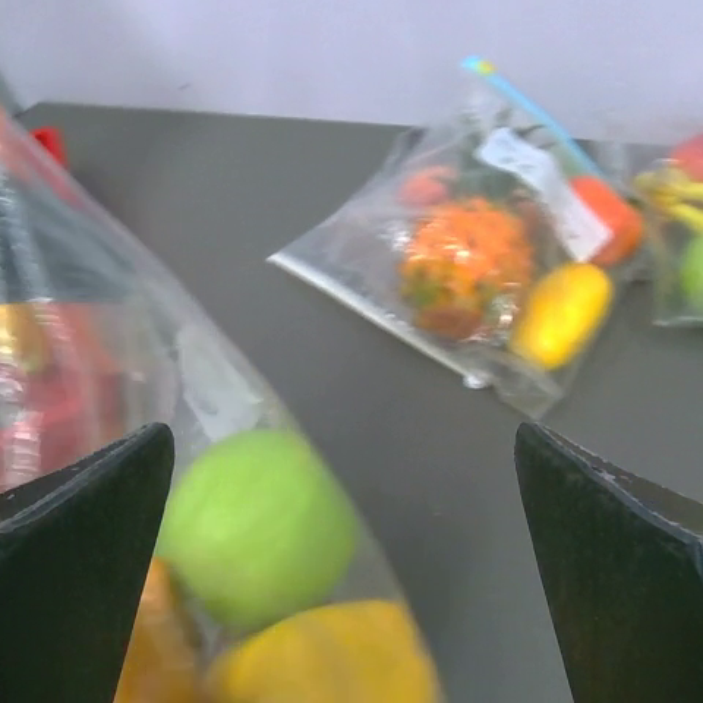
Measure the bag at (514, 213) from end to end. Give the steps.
Physical span ≈ 23.0 cm
Edges: (404, 340), (575, 143)
Apparent span = sqrt((575 - 404)^2 + (340 - 143)^2) = 261 px
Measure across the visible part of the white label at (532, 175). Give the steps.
Physical span ≈ 12.2 cm
Edges: (491, 133), (601, 247)
Apparent span = sqrt((601 - 491)^2 + (247 - 133)^2) = 158 px
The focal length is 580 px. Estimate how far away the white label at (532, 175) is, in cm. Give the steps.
Distance from the camera = focal length * physical span / apparent span = 580 * 12.2 / 158 = 44.8 cm
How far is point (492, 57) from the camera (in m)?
0.611
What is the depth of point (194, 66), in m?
0.742
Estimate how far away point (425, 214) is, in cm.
42.6
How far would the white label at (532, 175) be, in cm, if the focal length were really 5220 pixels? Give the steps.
Distance from the camera = focal length * physical span / apparent span = 5220 * 12.2 / 158 = 403.1 cm
